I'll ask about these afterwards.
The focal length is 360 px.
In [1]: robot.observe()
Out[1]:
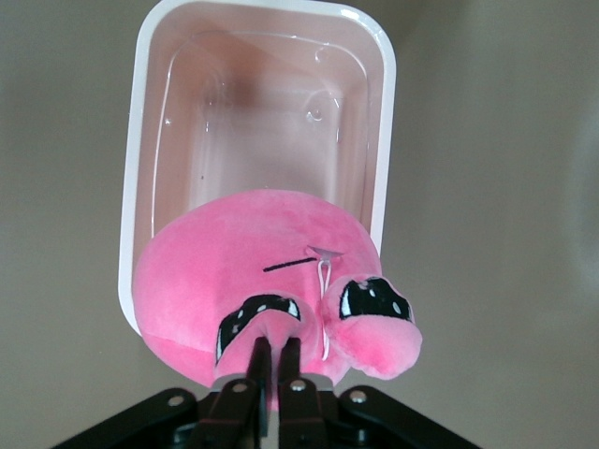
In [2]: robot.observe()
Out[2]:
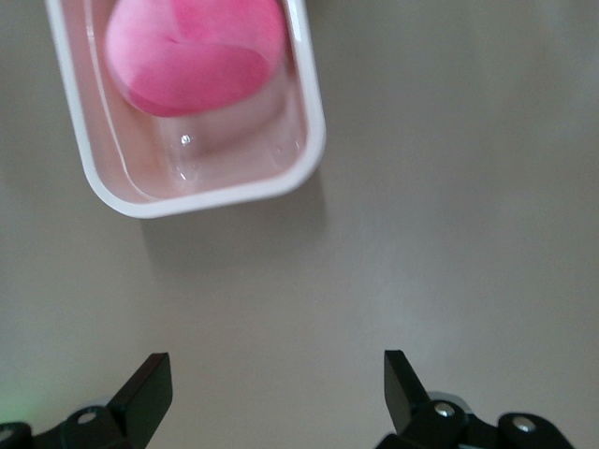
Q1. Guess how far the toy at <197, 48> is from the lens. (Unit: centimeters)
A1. 34.2 cm

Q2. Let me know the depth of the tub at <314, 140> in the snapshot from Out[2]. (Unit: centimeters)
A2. 33.1 cm

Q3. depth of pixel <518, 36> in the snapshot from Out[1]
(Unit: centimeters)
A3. 47.6 cm

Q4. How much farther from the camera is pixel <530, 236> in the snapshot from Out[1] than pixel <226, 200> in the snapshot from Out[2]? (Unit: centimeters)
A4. 15.1 cm

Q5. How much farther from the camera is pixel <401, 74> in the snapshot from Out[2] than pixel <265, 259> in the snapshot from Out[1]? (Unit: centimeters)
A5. 24.2 cm

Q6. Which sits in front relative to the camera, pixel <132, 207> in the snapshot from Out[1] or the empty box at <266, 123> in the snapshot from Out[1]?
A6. pixel <132, 207> in the snapshot from Out[1]

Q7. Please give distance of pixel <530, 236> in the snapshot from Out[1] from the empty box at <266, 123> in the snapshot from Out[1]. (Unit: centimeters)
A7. 38.5 cm

